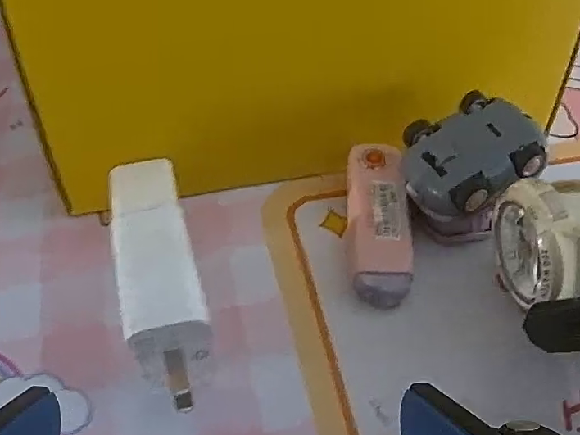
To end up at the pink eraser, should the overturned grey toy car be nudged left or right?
left
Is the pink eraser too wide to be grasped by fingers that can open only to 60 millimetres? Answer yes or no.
No
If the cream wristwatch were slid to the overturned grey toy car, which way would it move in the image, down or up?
up
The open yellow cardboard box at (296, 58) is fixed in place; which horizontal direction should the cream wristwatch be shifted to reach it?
left
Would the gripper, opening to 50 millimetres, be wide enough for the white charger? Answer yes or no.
Yes
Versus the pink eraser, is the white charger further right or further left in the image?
left
